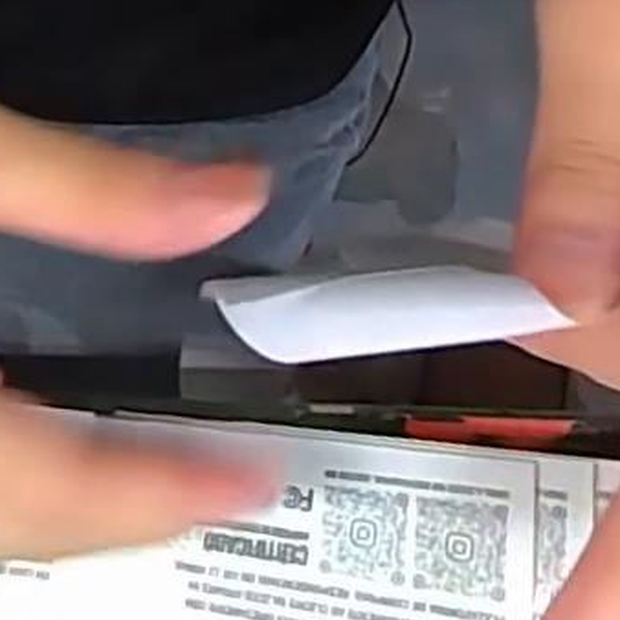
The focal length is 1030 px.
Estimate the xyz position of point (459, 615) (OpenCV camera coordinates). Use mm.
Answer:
(26, 54, 201)

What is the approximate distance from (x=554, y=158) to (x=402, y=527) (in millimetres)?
84

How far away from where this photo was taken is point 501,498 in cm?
20.1

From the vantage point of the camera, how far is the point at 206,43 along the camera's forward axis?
0.329m

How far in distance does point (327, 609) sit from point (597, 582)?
0.065 m

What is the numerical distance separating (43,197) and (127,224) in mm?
13

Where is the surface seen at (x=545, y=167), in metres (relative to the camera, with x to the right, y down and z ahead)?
(0.034, -0.021, 0.154)

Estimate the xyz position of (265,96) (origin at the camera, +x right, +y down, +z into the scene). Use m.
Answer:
(-0.016, -0.076, 0.361)

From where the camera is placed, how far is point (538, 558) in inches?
7.86

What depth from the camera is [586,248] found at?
0.148m

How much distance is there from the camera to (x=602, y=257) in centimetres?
14.8

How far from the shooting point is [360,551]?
207mm

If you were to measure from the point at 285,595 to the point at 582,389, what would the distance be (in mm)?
89

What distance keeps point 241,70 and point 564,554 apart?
204mm

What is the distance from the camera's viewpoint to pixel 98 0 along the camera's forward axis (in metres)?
0.299

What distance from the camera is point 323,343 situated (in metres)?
0.169

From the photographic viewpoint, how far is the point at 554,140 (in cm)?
15.4
